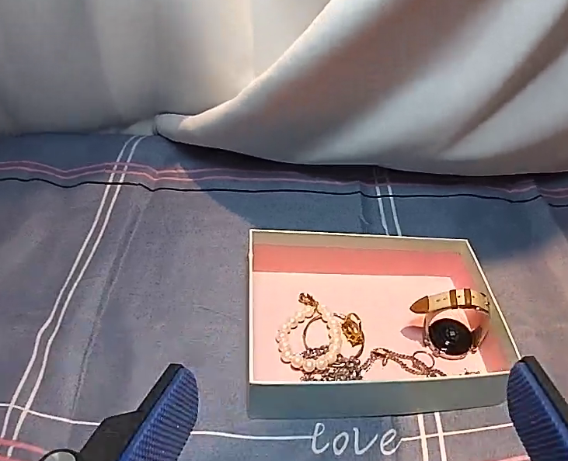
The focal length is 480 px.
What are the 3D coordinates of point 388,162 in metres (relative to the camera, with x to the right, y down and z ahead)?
(0.111, -0.073, 0.496)

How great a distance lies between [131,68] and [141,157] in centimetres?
11.3

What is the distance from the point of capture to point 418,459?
30.2cm

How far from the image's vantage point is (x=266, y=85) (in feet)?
1.210

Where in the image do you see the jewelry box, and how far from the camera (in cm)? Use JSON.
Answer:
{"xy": [368, 398], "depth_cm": 30.9}

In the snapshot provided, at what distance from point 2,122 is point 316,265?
0.467 metres

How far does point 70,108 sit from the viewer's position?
0.545 m

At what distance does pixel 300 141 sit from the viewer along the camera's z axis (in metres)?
0.480

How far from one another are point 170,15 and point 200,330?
303 millimetres

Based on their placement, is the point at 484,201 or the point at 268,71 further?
the point at 484,201

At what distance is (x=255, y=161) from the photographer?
0.563 metres

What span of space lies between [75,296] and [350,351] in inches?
9.74

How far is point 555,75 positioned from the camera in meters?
0.392

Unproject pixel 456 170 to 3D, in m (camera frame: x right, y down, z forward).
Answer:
(0.191, -0.068, 0.503)

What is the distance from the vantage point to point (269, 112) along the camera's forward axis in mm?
408

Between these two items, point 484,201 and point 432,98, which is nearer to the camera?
point 432,98

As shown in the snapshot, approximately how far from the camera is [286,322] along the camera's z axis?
0.391 meters

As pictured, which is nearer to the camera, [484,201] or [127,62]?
[127,62]
